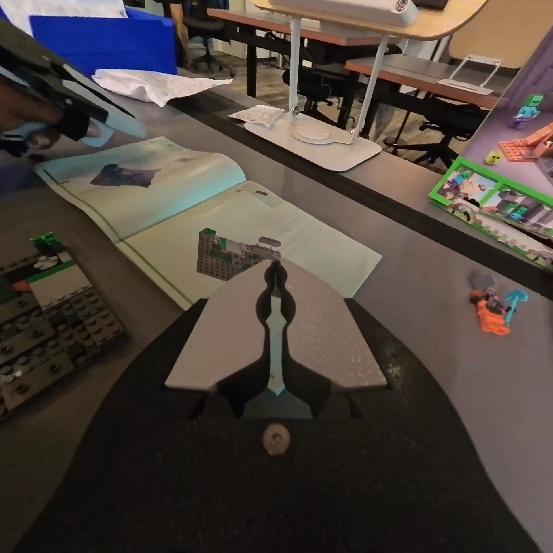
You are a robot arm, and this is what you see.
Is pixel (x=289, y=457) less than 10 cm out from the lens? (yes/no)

Yes

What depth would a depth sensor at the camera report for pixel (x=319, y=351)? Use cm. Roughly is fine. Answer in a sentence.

I'd say 7 cm.

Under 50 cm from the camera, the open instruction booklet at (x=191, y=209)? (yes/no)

Yes

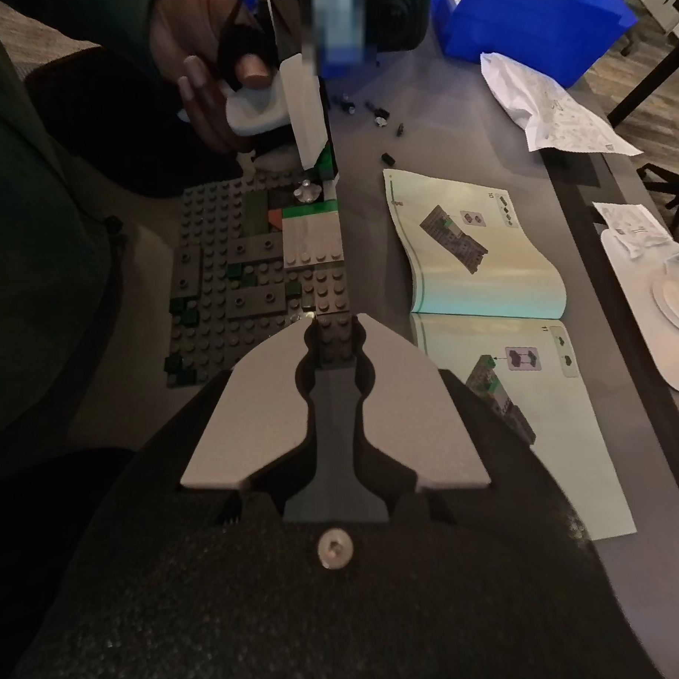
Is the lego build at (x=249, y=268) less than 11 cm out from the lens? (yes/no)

No

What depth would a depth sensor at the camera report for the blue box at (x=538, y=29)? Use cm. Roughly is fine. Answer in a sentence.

I'd say 47 cm.

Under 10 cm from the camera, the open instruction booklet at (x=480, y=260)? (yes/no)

No

